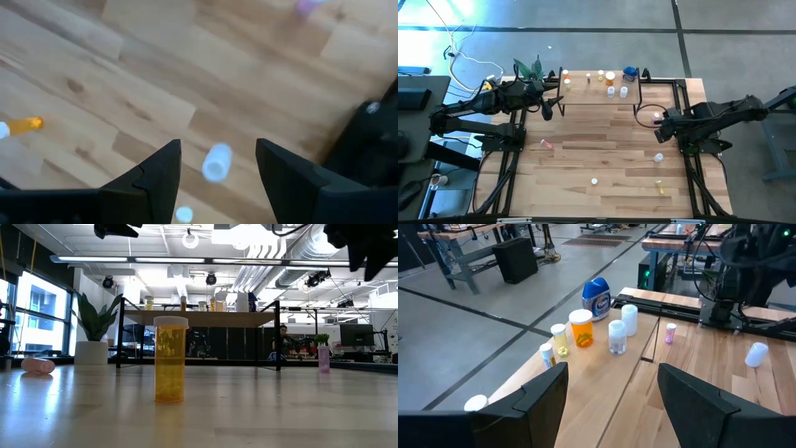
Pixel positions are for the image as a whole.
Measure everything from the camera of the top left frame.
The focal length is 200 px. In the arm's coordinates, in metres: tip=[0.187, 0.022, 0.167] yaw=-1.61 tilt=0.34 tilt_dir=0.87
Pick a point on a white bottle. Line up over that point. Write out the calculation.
White bottle: pixel (217, 163)
Spot straight below the gripper: (244, 106)
Gap right in the image: about -0.025 m
Gap up in the image: about -0.060 m
Image right, in the arm's axes = (cos(yaw), sin(yaw)) = (cos(-1.61), sin(-1.61)) = (-0.039, -0.999)
Image up, in the arm's axes = (-sin(yaw), cos(yaw)) = (0.999, -0.039)
Move = gap right * image right + gap up * image up = -0.025 * (-0.039, -0.999) + (-0.060) * (0.999, -0.039) = (-0.059, 0.027) m
Target = tip + move = (0.187, 0.022) + (-0.059, 0.027) = (0.128, 0.049) m
Length of the move = sqrt((-0.059)^2 + 0.027^2) = 0.065 m
Already lined up (within 0.02 m)? 0.065 >= 0.02, so no
